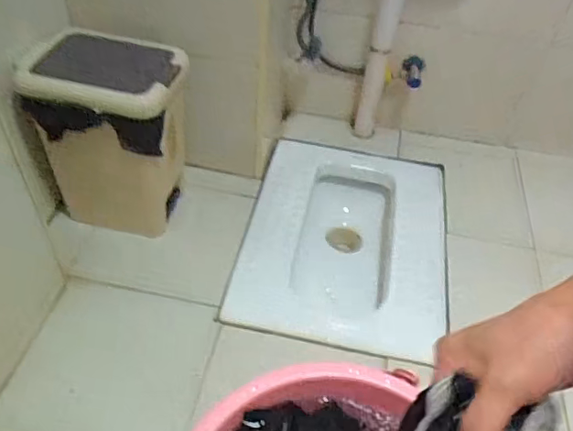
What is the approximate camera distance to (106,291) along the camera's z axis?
97.2cm

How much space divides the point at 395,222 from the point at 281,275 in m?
0.408

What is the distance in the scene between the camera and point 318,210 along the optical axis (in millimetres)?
1299

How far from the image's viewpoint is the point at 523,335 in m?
0.277

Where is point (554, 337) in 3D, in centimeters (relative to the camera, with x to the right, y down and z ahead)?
(14.0, 6.4, 27.0)

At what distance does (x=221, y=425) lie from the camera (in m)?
0.514

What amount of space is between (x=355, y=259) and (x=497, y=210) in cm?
38.6

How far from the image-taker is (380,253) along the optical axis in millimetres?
1335

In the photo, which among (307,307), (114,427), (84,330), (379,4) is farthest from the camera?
(379,4)

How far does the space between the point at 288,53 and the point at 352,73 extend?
0.180 metres

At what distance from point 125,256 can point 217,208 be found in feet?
0.785

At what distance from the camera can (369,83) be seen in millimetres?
1311

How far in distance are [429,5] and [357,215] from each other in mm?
520

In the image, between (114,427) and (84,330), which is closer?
(114,427)

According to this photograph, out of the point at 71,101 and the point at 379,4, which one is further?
the point at 379,4

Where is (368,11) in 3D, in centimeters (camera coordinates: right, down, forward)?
(19.5, -48.4, 122.5)

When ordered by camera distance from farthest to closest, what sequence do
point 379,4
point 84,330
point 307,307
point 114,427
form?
point 379,4
point 307,307
point 84,330
point 114,427

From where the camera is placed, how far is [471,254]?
111.2 cm

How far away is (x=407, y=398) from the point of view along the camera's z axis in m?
0.543

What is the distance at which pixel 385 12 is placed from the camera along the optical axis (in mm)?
1186

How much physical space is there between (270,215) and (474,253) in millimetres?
452

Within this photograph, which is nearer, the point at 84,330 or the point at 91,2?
the point at 84,330

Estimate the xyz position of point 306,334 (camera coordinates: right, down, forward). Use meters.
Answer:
(0.036, 0.219, 0.954)
